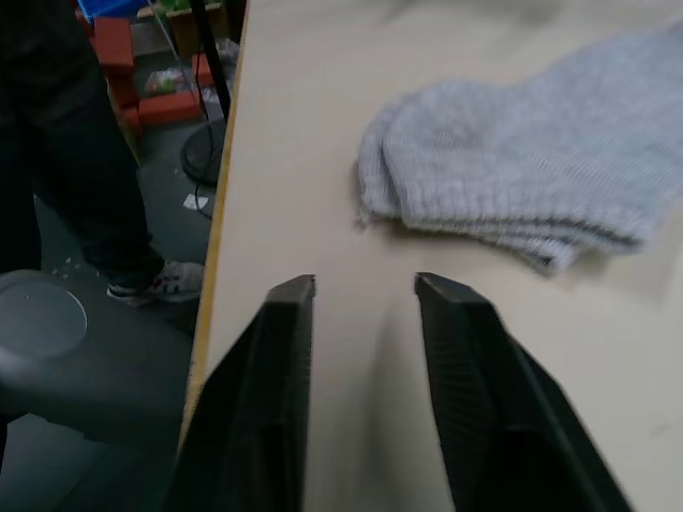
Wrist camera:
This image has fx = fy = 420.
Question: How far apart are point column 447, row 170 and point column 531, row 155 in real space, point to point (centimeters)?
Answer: ~3.3 centimetres

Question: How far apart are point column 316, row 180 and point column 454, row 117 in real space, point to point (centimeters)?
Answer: ~5.6 centimetres

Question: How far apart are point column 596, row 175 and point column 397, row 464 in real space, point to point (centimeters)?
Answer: ~10.3 centimetres

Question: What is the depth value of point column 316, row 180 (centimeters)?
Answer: ~16.5 centimetres

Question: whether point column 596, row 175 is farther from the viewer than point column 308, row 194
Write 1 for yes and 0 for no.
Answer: 0

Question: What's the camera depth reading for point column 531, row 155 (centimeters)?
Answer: ~13.8 centimetres

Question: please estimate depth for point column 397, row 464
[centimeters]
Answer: ~9.5 centimetres

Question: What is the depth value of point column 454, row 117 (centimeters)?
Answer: ~14.5 centimetres

